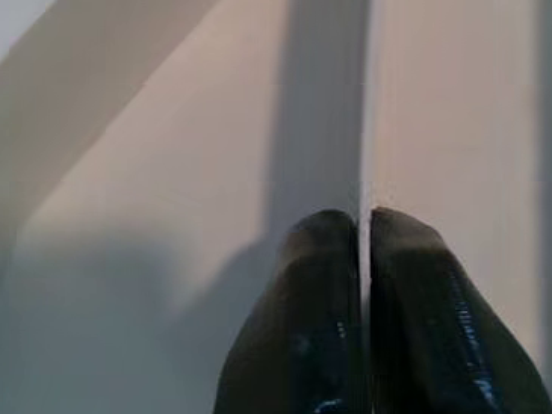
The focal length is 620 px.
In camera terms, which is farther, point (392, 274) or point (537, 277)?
point (537, 277)

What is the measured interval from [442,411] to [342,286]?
0.019 m

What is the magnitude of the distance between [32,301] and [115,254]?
0.063 feet

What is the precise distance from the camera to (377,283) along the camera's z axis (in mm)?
80

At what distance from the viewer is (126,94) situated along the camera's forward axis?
5.48 inches

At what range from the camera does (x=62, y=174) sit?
5.40 inches

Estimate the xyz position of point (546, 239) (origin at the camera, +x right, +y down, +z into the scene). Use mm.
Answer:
(51, 6, 115)

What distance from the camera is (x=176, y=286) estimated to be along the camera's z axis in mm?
126

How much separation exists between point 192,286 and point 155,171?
28 mm

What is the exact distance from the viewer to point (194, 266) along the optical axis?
12.6cm

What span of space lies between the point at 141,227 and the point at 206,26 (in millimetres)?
49

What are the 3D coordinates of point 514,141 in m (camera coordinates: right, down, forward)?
(0.048, -0.013, 0.122)

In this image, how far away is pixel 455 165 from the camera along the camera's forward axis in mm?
122

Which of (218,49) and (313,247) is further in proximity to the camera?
(218,49)

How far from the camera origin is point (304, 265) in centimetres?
7.7

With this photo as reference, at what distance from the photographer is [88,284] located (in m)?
0.130
